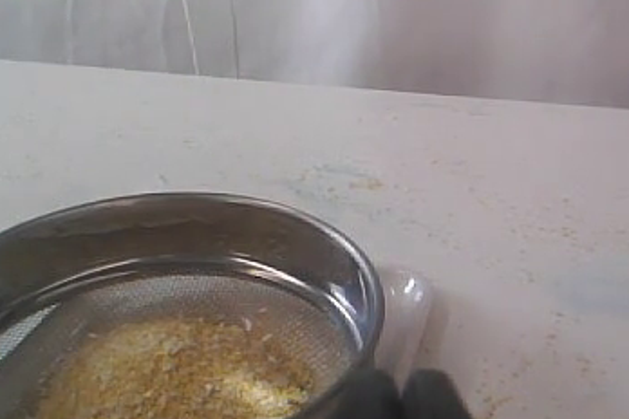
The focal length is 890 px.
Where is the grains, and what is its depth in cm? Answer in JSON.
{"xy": [170, 389], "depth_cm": 38.5}
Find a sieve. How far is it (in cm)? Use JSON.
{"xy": [134, 331], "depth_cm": 43.7}
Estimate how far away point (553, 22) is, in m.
0.768
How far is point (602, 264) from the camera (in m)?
0.512
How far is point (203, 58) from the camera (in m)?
0.900
